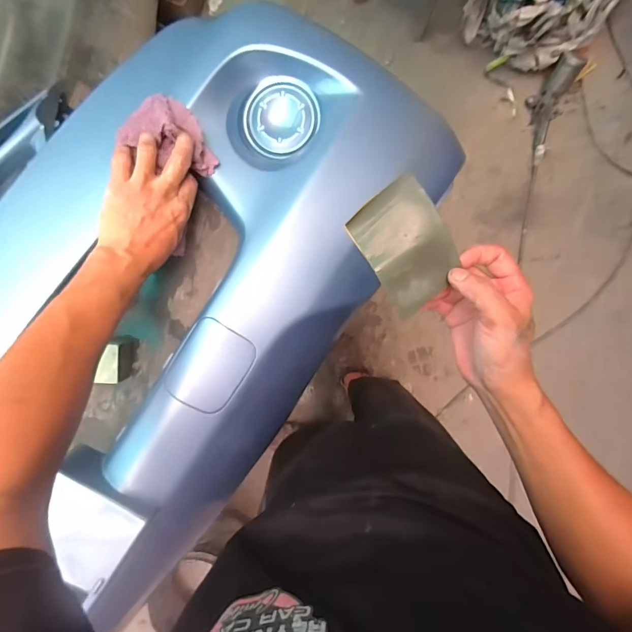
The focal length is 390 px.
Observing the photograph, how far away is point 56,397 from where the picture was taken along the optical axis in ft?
0.97

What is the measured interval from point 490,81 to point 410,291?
3.978 ft

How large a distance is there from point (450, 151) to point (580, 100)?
3.275 feet

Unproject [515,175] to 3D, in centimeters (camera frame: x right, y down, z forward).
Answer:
(64.7, -45.6, 125.4)

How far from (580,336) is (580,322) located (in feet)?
0.21

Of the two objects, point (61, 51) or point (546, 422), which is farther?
point (61, 51)

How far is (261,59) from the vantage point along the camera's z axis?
48.6 centimetres

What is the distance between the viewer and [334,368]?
4.247 feet

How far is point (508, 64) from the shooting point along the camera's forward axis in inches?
45.71

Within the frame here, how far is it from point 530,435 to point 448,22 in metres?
1.27

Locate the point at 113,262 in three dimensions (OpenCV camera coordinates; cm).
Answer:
(-20.9, -5.5, 40.0)

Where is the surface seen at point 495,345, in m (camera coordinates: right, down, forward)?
(0.151, 0.025, 0.327)

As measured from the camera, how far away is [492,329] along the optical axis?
327 millimetres

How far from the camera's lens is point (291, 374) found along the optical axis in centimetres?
52.0

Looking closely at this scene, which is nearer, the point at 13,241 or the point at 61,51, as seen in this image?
the point at 13,241

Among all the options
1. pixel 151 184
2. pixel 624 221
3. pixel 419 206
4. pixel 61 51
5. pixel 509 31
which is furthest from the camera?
pixel 624 221

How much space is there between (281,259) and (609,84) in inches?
51.78

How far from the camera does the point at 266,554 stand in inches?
11.75

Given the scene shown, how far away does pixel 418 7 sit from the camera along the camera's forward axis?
114.4 centimetres

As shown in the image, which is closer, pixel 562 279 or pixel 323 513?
pixel 323 513

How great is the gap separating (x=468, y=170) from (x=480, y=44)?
353 millimetres

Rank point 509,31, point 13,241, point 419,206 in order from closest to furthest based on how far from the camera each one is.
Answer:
point 419,206 < point 13,241 < point 509,31

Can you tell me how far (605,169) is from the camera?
4.011 feet
